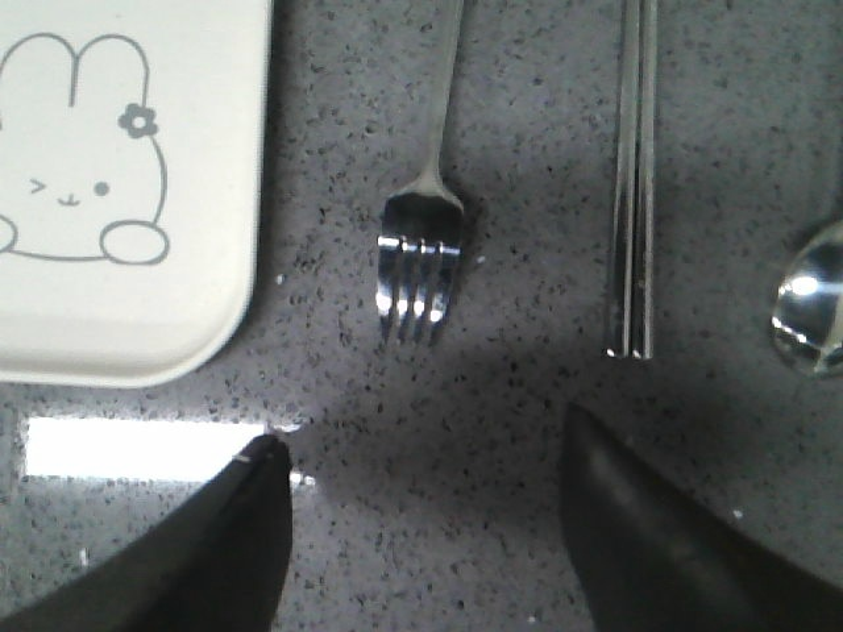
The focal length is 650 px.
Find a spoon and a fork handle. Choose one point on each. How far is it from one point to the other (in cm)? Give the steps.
Spoon: at (806, 319), depth ≈ 19.8 cm
Fork handle: at (445, 53), depth ≈ 20.6 cm
Difference in the image plane ≈ 13.7 cm
Depth difference = 20.6 − 19.8 = 0.8 cm
Distance = √(difference in the image plane² + depth difference²) = √(13.7² + 0.8²) = 13.7 cm
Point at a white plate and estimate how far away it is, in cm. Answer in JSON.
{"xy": [133, 99], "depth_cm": 20.2}
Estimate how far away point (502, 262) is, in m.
0.201
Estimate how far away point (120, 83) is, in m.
0.203
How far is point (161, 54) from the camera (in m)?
0.203
